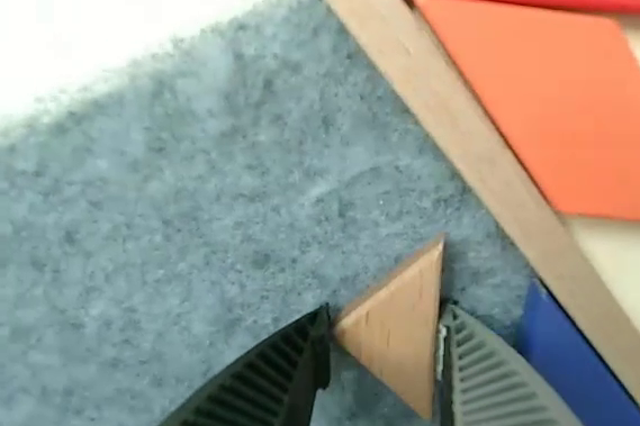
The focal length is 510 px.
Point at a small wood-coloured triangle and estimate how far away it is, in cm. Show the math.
Location: (396, 322)
Edges: (335, 319), (437, 326)
Size in pixels = sqrt((437 - 335)^2 + (326 - 319)^2) = 102 px
Actual size: about 2.3 cm
Depth = focal length * actual size / size in pixels = 510 * 2.3 / 102 = 11.5 cm
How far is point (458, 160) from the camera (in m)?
0.097
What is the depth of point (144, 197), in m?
0.110
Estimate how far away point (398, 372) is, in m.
0.117
